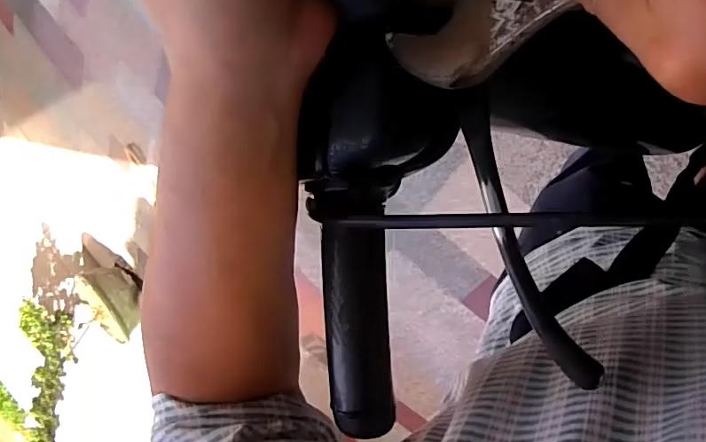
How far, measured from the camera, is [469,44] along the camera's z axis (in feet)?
0.62

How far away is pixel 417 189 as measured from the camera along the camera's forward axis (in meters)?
1.69

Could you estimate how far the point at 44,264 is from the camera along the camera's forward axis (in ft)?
11.76

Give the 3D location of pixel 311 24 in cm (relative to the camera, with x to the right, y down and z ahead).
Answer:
(-1.7, -6.6, 17.9)

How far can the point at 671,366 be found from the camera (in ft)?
0.81

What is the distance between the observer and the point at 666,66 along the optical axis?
0.13 meters

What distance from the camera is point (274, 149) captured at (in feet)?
0.71

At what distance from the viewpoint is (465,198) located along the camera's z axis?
1.59m

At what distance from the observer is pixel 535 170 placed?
4.651 ft

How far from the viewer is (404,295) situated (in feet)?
6.73
